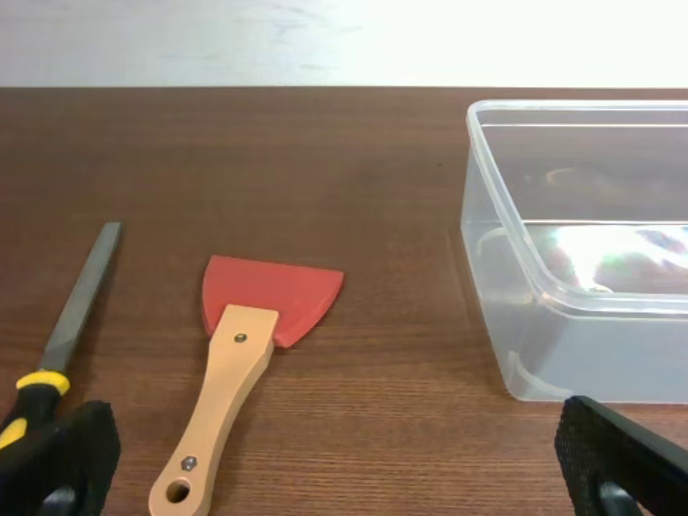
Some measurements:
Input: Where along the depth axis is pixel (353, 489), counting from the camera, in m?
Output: 0.224 m
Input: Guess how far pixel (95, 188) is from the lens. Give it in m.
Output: 0.422 m
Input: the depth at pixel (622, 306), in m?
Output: 0.193 m
